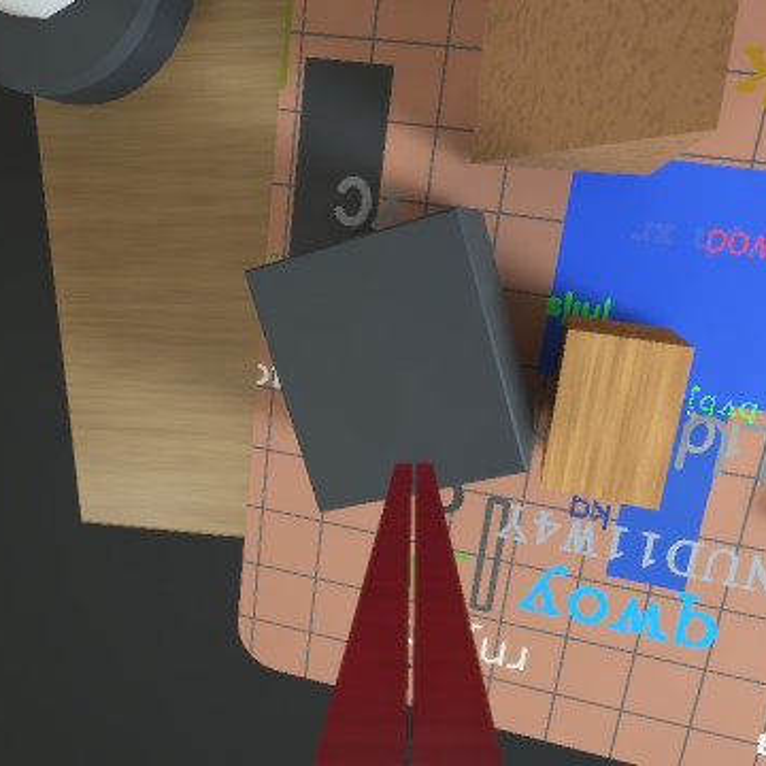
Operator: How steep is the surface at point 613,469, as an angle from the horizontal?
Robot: 0°
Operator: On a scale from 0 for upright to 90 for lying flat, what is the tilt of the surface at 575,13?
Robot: 30°
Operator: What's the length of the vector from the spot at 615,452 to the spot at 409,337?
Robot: 0.06 m
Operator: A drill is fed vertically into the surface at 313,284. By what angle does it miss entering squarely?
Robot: 0°
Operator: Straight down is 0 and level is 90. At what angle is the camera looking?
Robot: 19°
